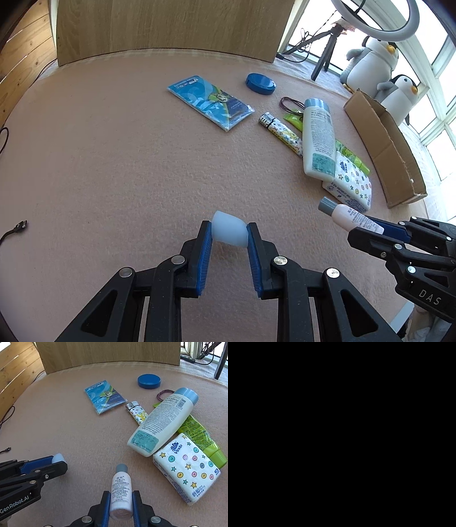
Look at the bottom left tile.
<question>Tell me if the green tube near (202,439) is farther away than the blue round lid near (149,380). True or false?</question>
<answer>False.</answer>
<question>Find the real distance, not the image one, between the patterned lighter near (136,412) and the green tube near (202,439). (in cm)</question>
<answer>Straight line: 10.9 cm.</answer>
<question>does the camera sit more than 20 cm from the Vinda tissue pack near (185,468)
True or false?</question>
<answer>False.</answer>
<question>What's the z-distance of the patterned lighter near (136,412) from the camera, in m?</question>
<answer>That's 0.208 m.</answer>
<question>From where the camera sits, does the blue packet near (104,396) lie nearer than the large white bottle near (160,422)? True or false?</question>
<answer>False.</answer>
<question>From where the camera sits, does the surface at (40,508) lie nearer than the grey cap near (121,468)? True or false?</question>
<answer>False.</answer>
